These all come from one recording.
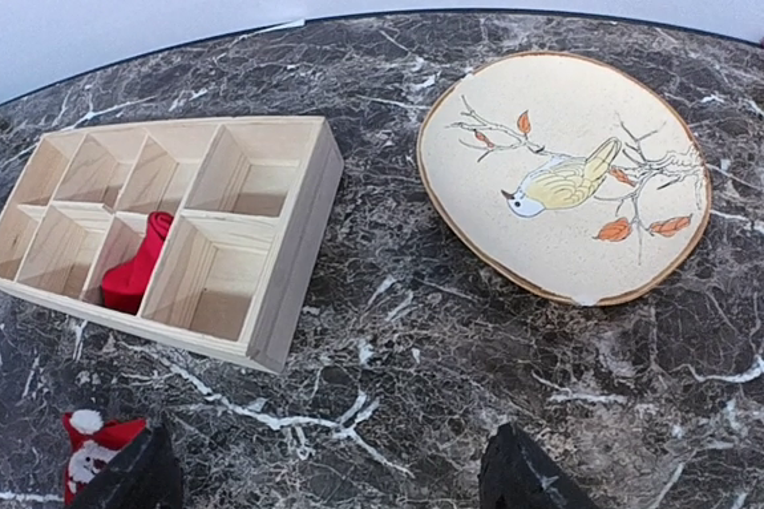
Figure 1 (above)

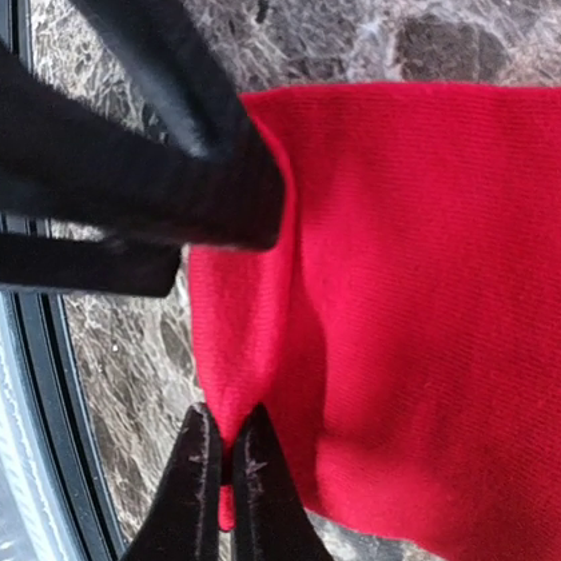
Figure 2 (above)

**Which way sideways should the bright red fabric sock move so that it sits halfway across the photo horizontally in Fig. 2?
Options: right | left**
left

